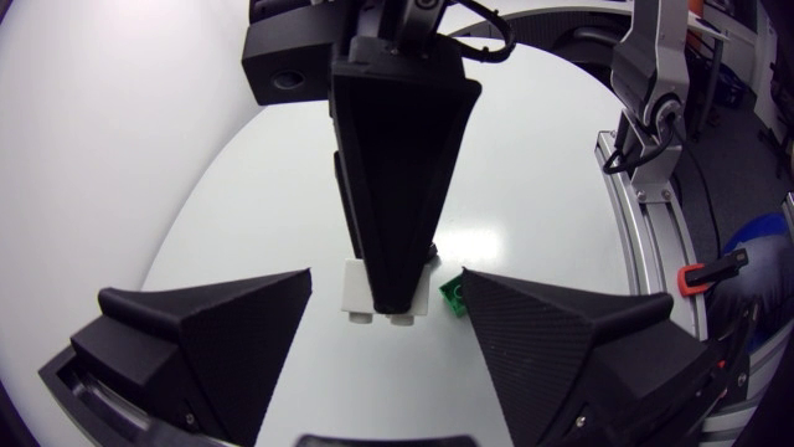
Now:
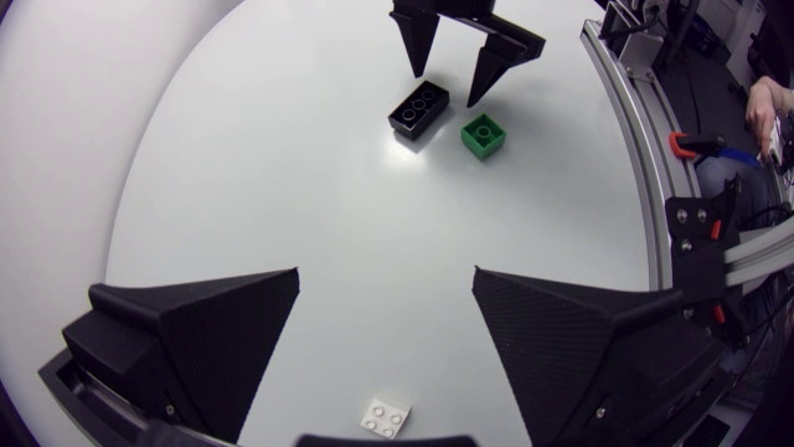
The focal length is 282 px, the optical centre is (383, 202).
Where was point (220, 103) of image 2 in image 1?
[242, 212]
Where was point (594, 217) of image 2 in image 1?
hidden
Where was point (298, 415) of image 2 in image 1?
out of view
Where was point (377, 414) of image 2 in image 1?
out of view
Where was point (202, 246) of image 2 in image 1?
hidden
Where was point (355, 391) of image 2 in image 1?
out of view
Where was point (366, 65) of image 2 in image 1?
hidden
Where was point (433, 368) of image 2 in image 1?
out of view
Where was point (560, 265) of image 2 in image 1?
hidden
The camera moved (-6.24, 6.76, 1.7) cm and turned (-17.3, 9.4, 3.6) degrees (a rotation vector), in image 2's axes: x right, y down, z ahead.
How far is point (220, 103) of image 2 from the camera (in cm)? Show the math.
In image 1: (242, 212)
Lens distortion: too large to triangulate
Depth ≈ 39.7 cm
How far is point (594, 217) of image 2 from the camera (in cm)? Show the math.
In image 1: hidden, so can't triangulate
Depth ≈ 21.3 cm
